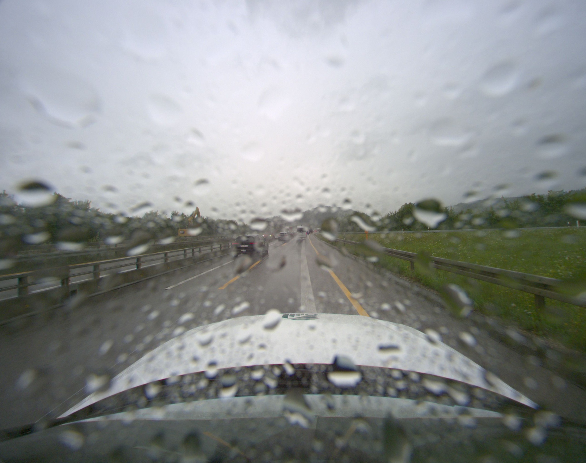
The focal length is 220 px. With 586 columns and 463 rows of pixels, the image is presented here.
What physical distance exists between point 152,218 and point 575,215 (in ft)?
260

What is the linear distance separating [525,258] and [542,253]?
1.44 meters

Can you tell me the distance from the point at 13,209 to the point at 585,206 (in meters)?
75.2

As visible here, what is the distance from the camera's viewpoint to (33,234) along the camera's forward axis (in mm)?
30192

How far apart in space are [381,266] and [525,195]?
132ft

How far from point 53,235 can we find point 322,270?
4627 centimetres

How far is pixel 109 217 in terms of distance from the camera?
1802 inches

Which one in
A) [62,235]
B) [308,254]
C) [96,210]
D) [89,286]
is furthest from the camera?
[96,210]

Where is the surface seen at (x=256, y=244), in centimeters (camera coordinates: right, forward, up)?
(-241, 1314, -82)

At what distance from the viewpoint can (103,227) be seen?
40.8m

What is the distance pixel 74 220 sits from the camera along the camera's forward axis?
118ft

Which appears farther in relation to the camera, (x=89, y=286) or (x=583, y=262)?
(x=583, y=262)

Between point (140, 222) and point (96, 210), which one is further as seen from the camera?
point (140, 222)

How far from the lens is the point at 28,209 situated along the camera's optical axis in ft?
105

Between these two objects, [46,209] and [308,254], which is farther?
[46,209]

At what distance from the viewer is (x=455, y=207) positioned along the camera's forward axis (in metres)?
41.5

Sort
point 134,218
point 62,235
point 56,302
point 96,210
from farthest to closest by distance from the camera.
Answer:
point 134,218
point 96,210
point 62,235
point 56,302

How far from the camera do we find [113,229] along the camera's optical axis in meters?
42.3

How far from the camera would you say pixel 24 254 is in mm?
10424

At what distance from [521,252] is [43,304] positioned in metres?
15.8

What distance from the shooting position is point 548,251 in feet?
32.0

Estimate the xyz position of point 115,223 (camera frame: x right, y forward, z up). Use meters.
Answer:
(-36.48, 44.11, 1.30)

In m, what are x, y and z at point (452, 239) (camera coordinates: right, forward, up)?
(13.15, 18.54, -0.77)
